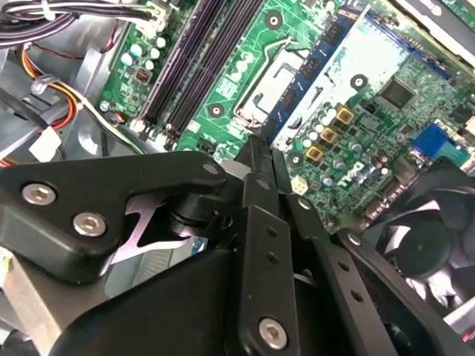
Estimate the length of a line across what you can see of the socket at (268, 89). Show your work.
Actual size ≈ 6.0 cm
Edges: (247, 119), (296, 50)
Size in the image = √((296 - 247)² + (119 - 50)²) = 85 px
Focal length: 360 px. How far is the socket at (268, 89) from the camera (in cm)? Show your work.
Distance from the camera = focal length · actual size / size in the image = 360 · 6.0 / 85 = 25.4 cm
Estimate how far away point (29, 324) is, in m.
0.07
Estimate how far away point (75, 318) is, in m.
0.07
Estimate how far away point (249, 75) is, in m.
0.26
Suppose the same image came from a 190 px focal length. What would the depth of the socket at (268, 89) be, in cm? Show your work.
Distance from the camera = focal length · actual size / size in the image = 190 · 6.0 / 85 = 13.4 cm
